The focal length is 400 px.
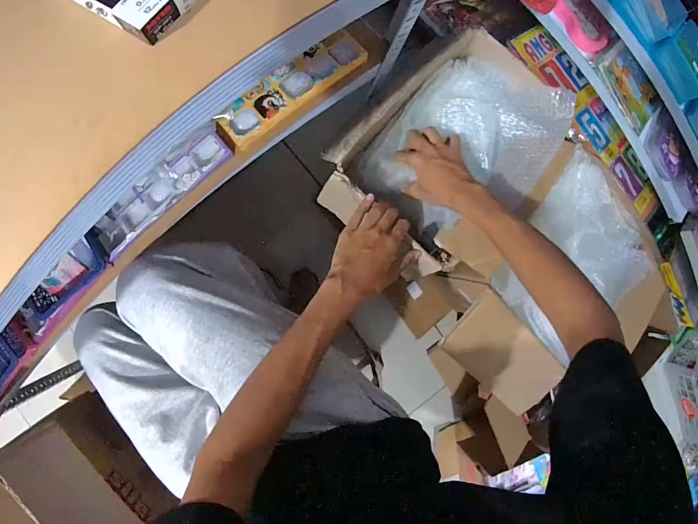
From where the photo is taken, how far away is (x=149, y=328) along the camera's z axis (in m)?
0.432

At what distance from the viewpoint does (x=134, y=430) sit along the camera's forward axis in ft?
1.436

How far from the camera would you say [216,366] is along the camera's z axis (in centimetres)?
42.0

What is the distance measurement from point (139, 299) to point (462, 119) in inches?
20.77

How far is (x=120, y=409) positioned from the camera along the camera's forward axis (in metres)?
0.443

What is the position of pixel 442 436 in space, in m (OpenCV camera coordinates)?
(0.276, 0.491, 1.033)

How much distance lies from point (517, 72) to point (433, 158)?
0.765 ft

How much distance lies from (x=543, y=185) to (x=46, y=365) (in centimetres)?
122.2

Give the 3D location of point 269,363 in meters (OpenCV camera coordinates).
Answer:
(-0.078, 0.101, 0.380)

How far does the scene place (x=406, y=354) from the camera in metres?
1.037

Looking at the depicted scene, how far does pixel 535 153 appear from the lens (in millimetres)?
550

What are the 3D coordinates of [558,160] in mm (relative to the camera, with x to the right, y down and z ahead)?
(325, -156, 537)

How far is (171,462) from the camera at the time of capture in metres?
0.424

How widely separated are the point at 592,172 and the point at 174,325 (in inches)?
24.89

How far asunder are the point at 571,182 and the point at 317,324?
1.422 ft

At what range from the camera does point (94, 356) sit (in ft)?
1.515

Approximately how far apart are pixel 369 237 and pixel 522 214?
22.9 centimetres

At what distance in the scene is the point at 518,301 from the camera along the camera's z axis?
52.2 centimetres
